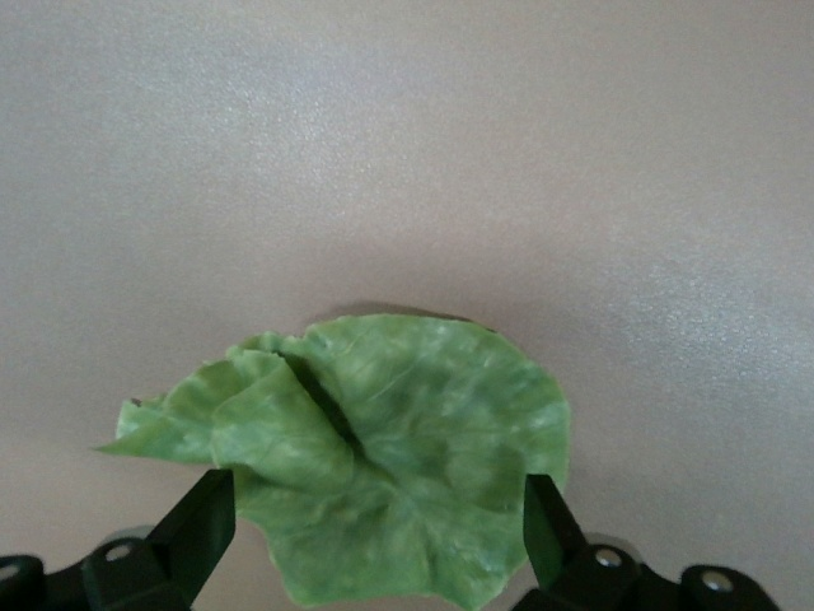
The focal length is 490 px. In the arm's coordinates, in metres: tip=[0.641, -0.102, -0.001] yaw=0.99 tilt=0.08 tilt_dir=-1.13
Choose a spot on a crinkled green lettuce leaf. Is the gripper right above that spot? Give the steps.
Crinkled green lettuce leaf: at (379, 438)
Going straight down, the gripper lands at: (380, 497)
Error right in the picture ≈ 0.001 m
Error up in the picture ≈ 0.022 m
Picture right, in the arm's axes = (cos(yaw), sin(yaw)) = (cos(0.99), sin(0.99)) = (0.549, 0.836)
Picture up, in the arm's axes = (-sin(yaw), cos(yaw)) = (-0.836, 0.549)
Move = error right · picture right + error up · picture up = 0.001 · (0.549, 0.836) + 0.022 · (-0.836, 0.549) = (-0.018, 0.013) m
Target = tip + move = (0.641, -0.102) + (-0.018, 0.013) = (0.623, -0.089) m
Length of the move = √((-0.018)² + 0.013²) = 0.022 m
Lined up (within 0.02 m)? 0.022 ≥ 0.02, so no
